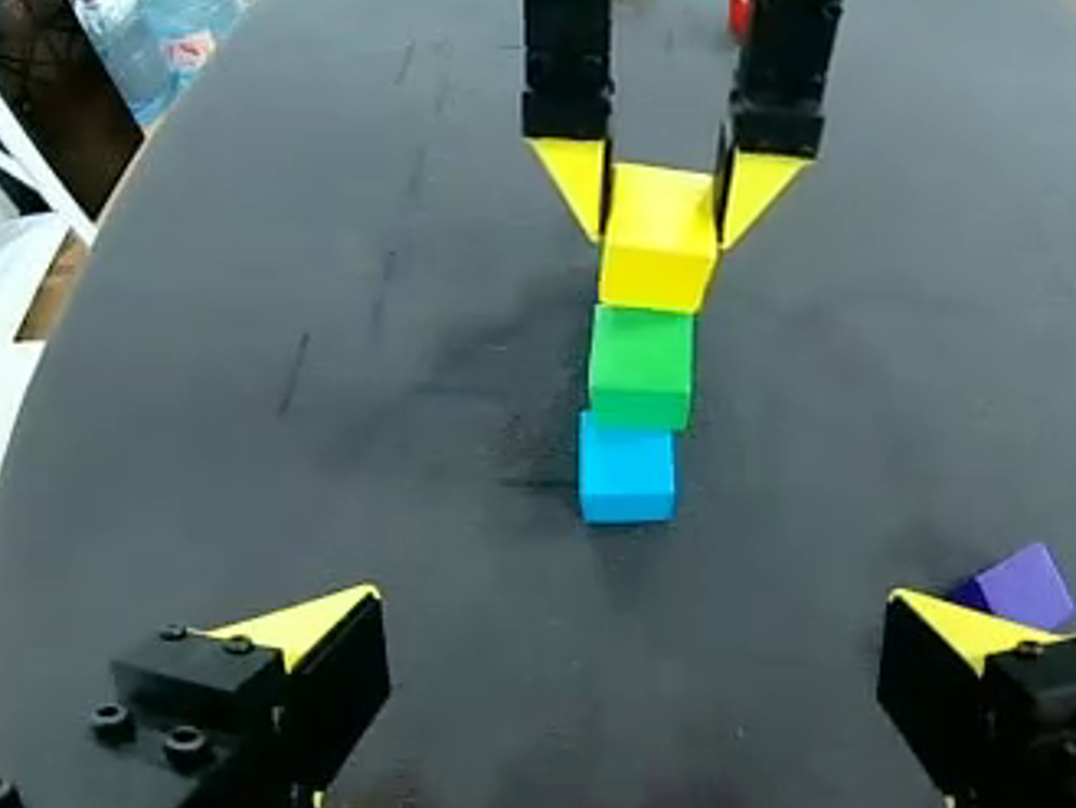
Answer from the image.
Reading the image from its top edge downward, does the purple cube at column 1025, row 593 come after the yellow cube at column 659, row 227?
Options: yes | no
yes
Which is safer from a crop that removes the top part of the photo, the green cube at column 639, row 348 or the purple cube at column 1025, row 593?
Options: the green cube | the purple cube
the purple cube
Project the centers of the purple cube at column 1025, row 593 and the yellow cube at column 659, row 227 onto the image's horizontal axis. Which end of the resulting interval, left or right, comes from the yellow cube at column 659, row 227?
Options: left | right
left
